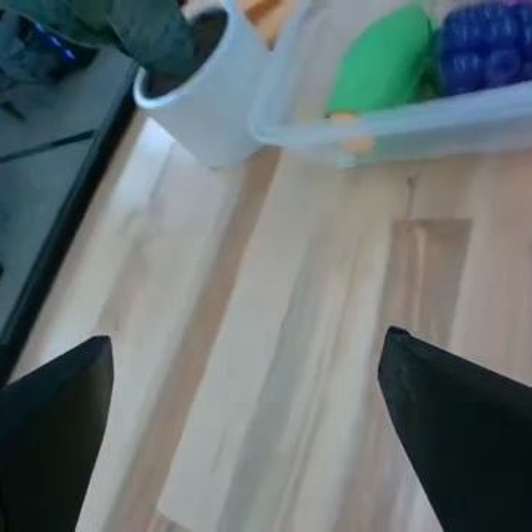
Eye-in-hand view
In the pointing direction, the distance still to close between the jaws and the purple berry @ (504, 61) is 13.5 cm.
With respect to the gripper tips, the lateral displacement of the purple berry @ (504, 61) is 12.6 cm to the right.
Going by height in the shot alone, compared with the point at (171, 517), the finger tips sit higher.
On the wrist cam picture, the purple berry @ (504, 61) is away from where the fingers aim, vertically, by 7.1 cm up.
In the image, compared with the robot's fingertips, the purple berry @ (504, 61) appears higher.
